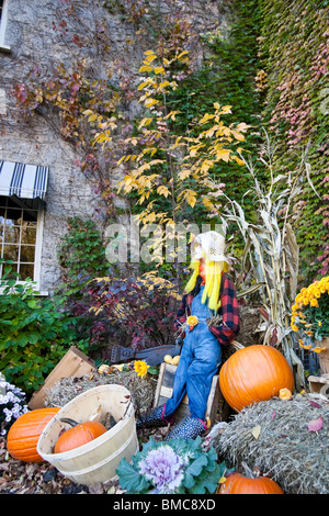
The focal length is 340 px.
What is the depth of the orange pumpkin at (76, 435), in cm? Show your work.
Edge pixels: (53, 451), (104, 426)
True span: about 29.8 cm
Span in the image = sqrt((104 - 53)^2 + (451 - 426)^2) = 57 px
Depth = focal length * true span / span in the image = 340 * 29.8 / 57 = 177.8 cm
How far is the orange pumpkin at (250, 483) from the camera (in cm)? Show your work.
Edge pixels: (218, 489), (282, 490)
True span: about 27.1 cm
Span in the image = sqrt((282 - 218)^2 + (490 - 489)^2) = 64 px
Depth = focal length * true span / span in the image = 340 * 27.1 / 64 = 144.0 cm
